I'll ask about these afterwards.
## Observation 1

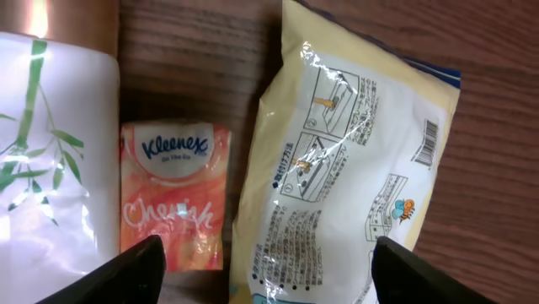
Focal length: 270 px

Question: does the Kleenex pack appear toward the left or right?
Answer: Left

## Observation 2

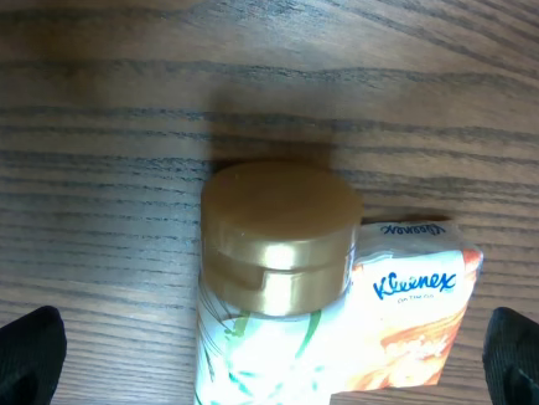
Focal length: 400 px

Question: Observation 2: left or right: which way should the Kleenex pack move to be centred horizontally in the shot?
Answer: Left

